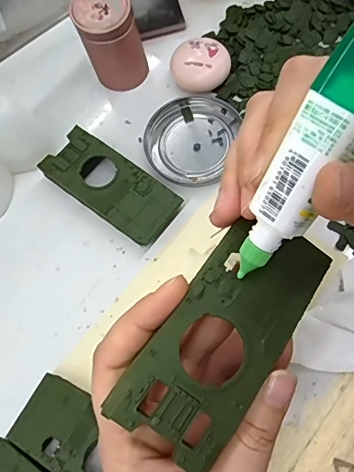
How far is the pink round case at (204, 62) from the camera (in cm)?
37.1
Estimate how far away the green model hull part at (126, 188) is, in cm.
33.8
